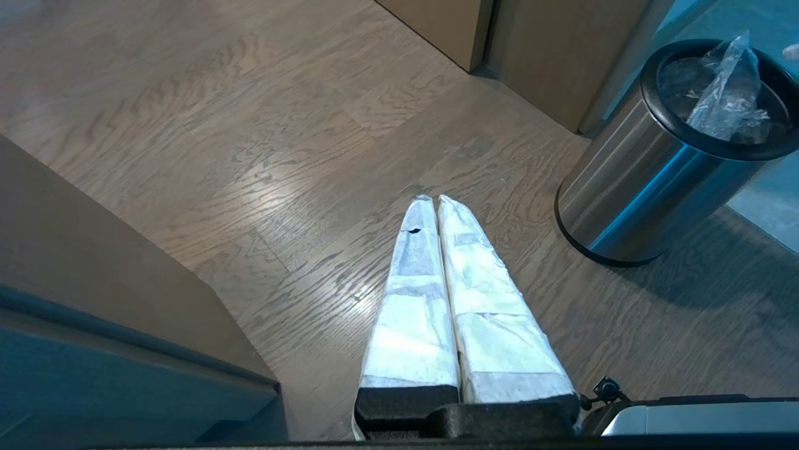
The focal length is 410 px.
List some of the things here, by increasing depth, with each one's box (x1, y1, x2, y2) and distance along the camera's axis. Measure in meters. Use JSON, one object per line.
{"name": "clear plastic bag", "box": [659, 31, 771, 144], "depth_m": 0.514}
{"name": "stainless steel trash can", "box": [555, 39, 799, 267], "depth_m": 0.548}

